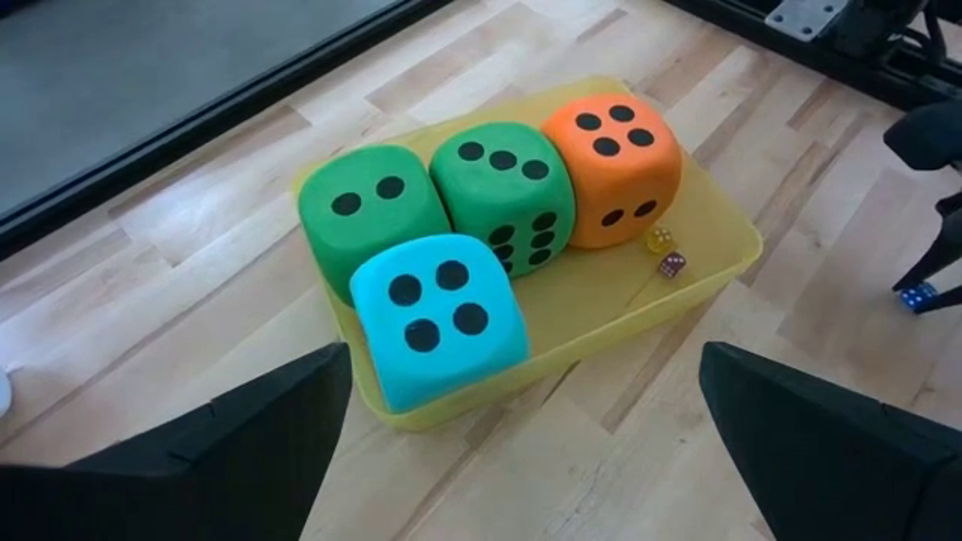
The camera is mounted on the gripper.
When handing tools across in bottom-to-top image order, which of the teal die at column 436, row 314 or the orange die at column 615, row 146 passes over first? the teal die
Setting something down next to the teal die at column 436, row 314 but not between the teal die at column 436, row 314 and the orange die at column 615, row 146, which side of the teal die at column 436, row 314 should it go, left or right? left
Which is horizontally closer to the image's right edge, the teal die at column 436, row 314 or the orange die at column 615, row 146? the orange die
